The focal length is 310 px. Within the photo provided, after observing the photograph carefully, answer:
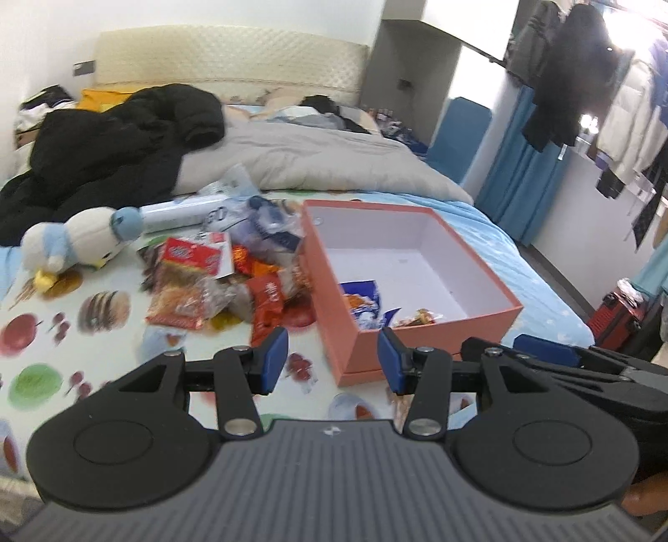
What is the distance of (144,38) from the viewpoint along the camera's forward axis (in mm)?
1258

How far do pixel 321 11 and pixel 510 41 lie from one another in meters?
1.343

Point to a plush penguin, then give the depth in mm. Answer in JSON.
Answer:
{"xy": [75, 240], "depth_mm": 410}

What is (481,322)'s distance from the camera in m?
0.421

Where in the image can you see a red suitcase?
[622, 312]

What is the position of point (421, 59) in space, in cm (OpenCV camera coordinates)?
(64.6, -148.4, 187.2)

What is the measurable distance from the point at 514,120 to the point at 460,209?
170.0 cm

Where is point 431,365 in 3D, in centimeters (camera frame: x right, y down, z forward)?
(3.1, 3.2, 9.1)

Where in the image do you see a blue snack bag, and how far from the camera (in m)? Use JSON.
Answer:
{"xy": [363, 302], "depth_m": 0.543}

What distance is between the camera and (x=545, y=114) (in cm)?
111.3

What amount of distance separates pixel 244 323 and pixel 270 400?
0.147m

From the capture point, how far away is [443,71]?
1.731 metres

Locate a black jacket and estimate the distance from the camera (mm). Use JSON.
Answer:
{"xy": [108, 141], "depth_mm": 575}

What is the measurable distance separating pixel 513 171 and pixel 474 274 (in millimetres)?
2113

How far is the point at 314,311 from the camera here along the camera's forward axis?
0.527m

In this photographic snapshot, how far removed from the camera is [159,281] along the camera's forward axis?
1.562ft

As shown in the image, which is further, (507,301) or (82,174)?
(82,174)

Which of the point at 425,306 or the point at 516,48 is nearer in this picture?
the point at 425,306

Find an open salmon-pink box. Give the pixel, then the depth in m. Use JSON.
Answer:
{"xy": [434, 333], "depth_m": 0.394}

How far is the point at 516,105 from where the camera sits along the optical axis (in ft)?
6.400

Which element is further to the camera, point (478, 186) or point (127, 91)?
point (478, 186)

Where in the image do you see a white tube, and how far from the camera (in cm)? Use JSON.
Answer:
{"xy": [180, 208], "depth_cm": 60.7}

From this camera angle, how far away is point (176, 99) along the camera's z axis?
784 mm
